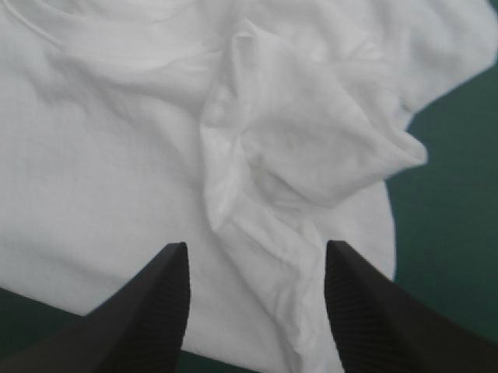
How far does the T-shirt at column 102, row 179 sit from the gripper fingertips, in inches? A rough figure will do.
Around 7 inches.

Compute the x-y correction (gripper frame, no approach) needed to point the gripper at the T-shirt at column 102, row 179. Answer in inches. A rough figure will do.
4 inches left / 1 inch down.

